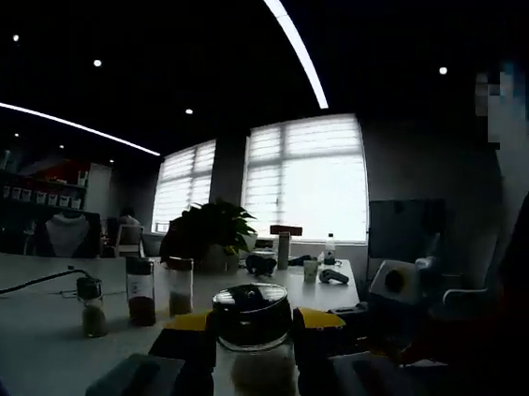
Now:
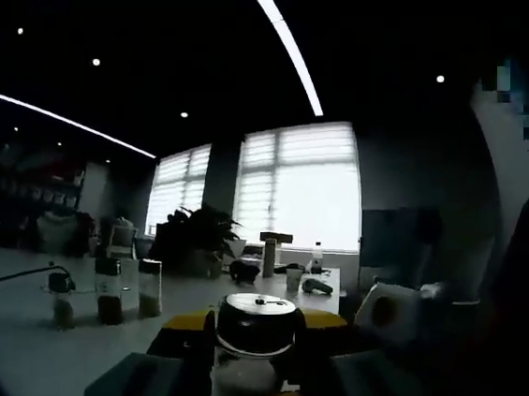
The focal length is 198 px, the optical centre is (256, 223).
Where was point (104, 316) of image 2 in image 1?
[136, 318]
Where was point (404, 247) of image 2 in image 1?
[411, 237]
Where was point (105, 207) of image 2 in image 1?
[110, 206]
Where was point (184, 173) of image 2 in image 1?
[190, 170]
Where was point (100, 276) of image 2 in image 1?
[131, 277]
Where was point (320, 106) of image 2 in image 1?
[325, 99]
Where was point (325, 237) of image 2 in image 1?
[334, 229]
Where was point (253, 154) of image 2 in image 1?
[259, 148]
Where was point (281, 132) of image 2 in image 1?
[286, 125]
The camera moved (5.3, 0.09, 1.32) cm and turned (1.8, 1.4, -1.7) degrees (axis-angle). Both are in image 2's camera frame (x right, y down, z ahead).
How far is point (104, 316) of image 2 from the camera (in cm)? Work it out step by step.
In image 1: (136, 318)
Lens distortion: too large to triangulate
Depth ≈ 25.0 cm
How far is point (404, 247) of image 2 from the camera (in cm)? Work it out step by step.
In image 1: (411, 237)
Lens distortion: too large to triangulate
Depth ≈ 152.7 cm
